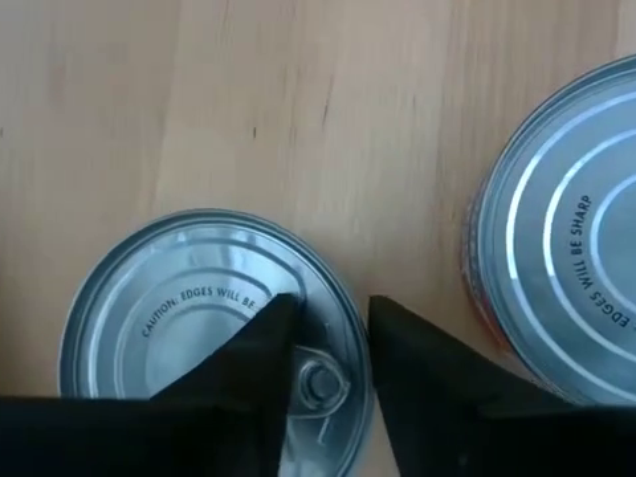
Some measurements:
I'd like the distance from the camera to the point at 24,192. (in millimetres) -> About 149 millimetres from the camera.
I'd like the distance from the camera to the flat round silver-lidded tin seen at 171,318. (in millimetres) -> About 105 millimetres from the camera.
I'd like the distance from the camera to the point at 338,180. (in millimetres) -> About 135 millimetres from the camera.
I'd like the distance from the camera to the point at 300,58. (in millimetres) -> About 140 millimetres from the camera.
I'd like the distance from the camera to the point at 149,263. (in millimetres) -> About 106 millimetres from the camera.
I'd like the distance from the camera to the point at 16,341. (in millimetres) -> About 145 millimetres from the camera.
